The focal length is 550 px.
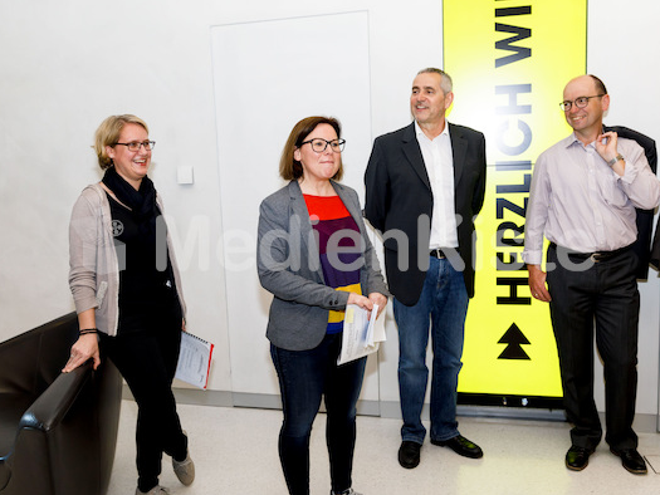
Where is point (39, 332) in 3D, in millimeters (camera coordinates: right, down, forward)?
(-1467, 429, 2803)

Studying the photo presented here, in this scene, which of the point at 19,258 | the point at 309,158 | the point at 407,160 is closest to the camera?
the point at 309,158

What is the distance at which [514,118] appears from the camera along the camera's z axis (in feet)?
10.7

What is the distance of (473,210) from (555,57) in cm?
101

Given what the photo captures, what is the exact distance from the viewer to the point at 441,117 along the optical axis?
2.89 m

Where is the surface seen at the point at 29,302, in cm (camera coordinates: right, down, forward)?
(-226, 41, 418)

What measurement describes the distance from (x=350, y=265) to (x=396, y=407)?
1709mm

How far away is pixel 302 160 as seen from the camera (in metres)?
2.14

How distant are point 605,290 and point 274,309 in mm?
1683

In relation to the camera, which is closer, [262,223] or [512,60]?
[262,223]

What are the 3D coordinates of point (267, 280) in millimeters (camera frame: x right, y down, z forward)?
(-233, 124, 2058)

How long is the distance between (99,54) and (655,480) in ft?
13.6

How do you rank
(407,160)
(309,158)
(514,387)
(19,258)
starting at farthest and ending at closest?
1. (19,258)
2. (514,387)
3. (407,160)
4. (309,158)

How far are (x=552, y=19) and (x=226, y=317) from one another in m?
2.74

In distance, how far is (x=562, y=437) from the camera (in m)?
3.18

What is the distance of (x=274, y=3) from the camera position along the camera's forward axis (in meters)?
3.47

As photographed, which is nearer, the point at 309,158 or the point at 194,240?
the point at 309,158

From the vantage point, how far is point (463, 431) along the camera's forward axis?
3312mm

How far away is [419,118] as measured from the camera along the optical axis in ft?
9.36

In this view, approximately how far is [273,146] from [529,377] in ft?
7.07

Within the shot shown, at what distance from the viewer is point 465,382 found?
136 inches

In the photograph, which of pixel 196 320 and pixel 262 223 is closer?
pixel 262 223

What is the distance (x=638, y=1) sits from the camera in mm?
3003
